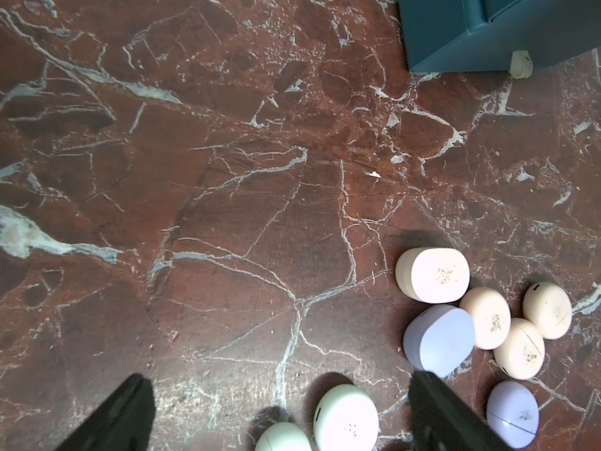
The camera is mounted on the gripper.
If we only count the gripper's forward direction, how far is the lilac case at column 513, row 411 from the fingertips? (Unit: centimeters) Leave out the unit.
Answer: 11.1
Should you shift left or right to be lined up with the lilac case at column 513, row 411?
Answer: right
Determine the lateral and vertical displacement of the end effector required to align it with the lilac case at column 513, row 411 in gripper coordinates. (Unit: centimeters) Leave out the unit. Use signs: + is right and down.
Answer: [20.3, 19.0]
